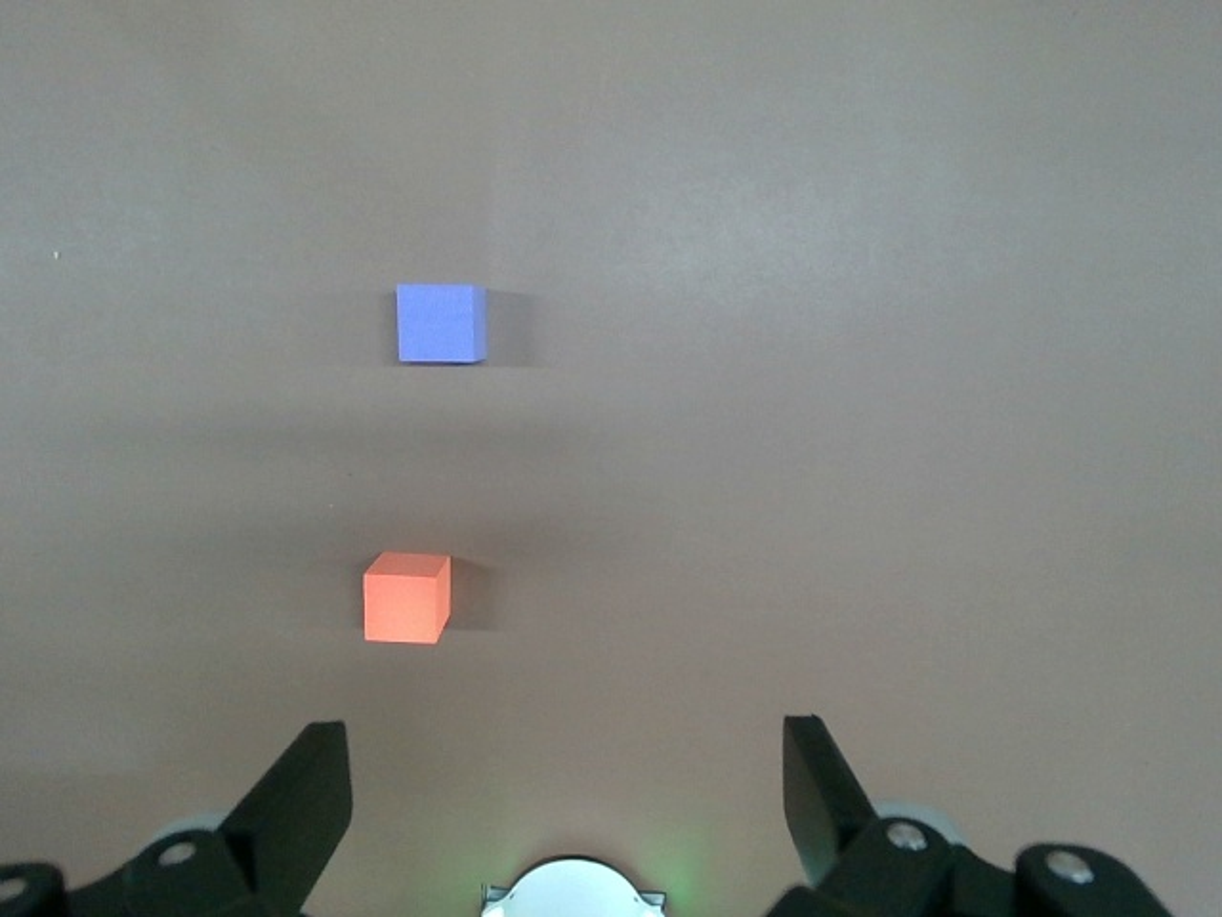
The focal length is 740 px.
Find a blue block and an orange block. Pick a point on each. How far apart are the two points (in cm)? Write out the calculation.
Blue block: at (443, 316), depth: about 57.1 cm
Orange block: at (405, 583), depth: about 62.4 cm
Offset across the image: about 22.0 cm
Depth offset = 62.4 - 57.1 = 5.3 cm
Total distance = sqrt(offset across the image^2 + depth offset^2) = sqrt(22.0^2 + 5.3^2) = 22.6 cm
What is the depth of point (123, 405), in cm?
64.9
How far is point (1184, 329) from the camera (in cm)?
63.1
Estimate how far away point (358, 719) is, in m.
0.713
